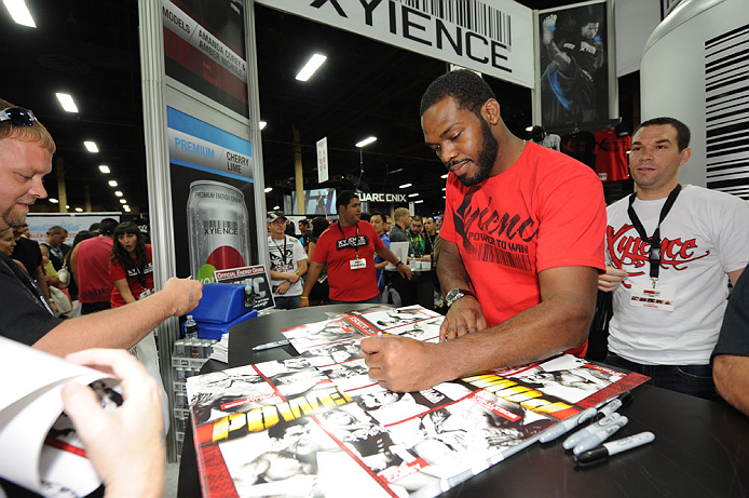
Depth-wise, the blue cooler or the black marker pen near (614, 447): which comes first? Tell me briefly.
It's the black marker pen.
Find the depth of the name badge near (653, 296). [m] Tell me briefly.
The name badge near (653, 296) sits about 1.62 metres away.
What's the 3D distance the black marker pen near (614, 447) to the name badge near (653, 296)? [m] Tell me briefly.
My estimate is 1.14 metres.
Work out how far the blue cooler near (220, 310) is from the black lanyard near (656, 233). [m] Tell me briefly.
About 1.68 metres apart.
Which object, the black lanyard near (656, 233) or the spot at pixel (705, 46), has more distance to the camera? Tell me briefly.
The farther one is the spot at pixel (705, 46).
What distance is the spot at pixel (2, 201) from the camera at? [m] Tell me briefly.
Around 1.10 metres.
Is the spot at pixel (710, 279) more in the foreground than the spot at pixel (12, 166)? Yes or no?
No.
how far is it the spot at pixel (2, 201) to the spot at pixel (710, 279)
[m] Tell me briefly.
Roughly 2.24 metres.
